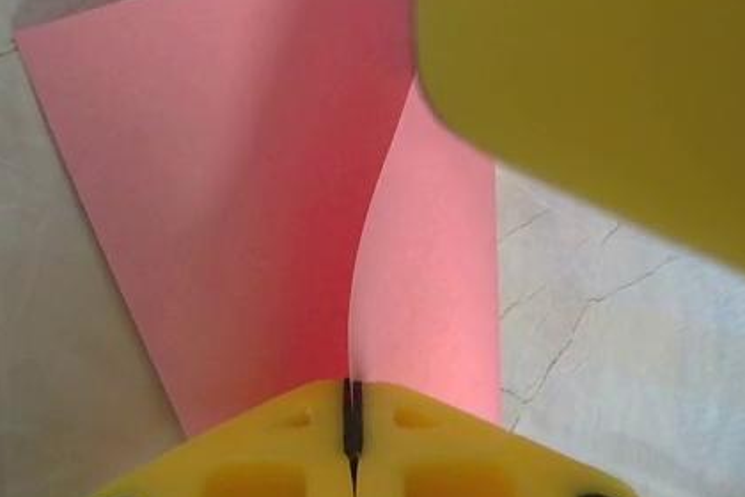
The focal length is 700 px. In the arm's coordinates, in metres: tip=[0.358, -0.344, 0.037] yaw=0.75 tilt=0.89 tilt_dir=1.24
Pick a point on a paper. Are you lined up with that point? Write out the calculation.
Paper: at (226, 105)
Where the gripper would land, going straight down: (279, 385)
Offset right in the image ~ -0.009 m
Offset up in the image ~ 0.042 m
Image right, in the arm's axes = (cos(yaw), sin(yaw)) = (cos(0.75), sin(0.75)) = (0.732, 0.682)
Image up, in the arm's axes = (-sin(yaw), cos(yaw)) = (-0.682, 0.732)
Move = offset right * image right + offset up * image up = -0.009 * (0.732, 0.682) + 0.042 * (-0.682, 0.732) = (-0.035, 0.025) m
New position = tip + move = (0.358, -0.344) + (-0.035, 0.025) = (0.323, -0.319) m
Distance to move = sqrt((-0.035)**2 + 0.025**2) = 0.043 m
Lined up (within 0.02 m)? 0.043 >= 0.02, so no
